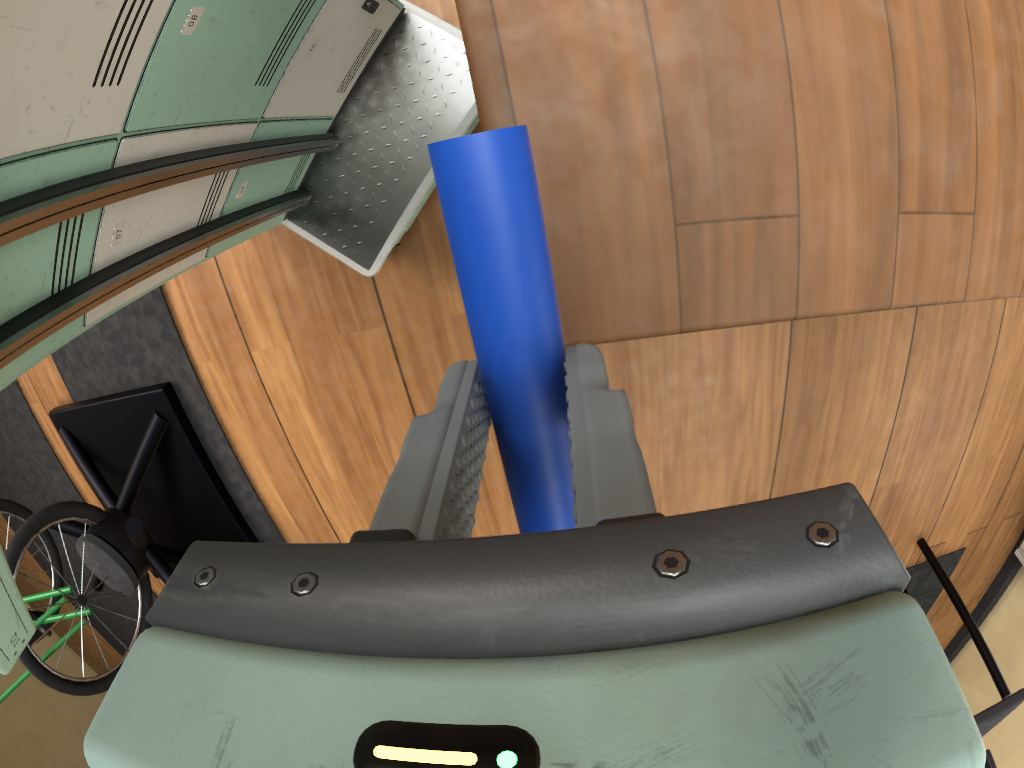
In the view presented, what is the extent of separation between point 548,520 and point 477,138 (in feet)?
0.383

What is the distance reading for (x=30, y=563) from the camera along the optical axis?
8.172 ft

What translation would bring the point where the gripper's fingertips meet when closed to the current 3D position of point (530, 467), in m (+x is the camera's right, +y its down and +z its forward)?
(0.001, 0.026, -0.004)

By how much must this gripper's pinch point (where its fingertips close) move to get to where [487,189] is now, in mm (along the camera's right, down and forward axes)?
(-10, -44, -43)

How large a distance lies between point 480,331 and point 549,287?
0.022m

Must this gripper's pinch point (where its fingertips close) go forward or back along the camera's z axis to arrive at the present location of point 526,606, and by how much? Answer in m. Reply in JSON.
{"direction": "back", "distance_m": 0.098}

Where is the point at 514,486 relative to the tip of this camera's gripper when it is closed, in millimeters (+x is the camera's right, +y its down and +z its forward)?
(-4, 34, 5)

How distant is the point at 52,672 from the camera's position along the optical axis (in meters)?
0.946

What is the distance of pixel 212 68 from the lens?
0.420m

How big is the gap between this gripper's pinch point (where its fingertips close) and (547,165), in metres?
0.285

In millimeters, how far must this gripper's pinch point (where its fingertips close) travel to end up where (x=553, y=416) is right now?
17

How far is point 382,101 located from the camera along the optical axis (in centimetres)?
89.0

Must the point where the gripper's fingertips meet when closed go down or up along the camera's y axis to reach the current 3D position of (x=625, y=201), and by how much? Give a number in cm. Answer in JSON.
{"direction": "up", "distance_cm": 15.1}

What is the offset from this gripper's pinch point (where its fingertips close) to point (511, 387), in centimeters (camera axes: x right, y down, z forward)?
(-0.5, 0.2, -1.7)

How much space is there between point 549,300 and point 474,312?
20mm

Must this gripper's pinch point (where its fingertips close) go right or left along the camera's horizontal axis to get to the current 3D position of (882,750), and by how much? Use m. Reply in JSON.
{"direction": "right", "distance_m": 0.029}

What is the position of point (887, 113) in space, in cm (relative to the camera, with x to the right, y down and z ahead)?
(34.4, -24.8, 31.4)

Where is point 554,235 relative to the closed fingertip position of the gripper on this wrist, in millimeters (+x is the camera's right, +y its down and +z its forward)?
(31, -124, 252)

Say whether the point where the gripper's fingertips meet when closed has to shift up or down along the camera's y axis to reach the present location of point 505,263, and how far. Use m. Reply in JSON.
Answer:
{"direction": "up", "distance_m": 0.028}

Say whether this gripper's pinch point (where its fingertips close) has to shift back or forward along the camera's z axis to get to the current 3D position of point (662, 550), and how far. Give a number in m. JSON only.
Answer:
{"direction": "back", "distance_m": 0.094}
